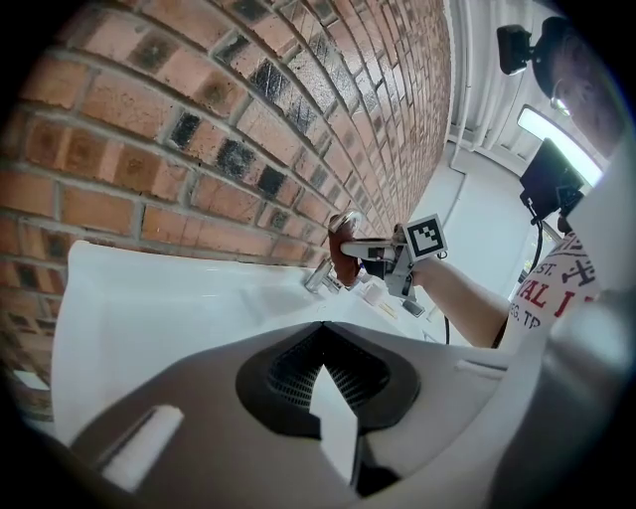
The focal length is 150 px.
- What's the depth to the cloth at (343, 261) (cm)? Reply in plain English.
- It's roughly 31.4 cm from the lens.
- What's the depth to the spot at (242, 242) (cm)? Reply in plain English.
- It's roughly 26.6 cm from the lens.
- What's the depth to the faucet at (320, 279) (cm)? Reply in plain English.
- It's roughly 43.9 cm from the lens.
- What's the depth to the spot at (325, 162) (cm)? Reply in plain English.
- It's roughly 29.6 cm from the lens.
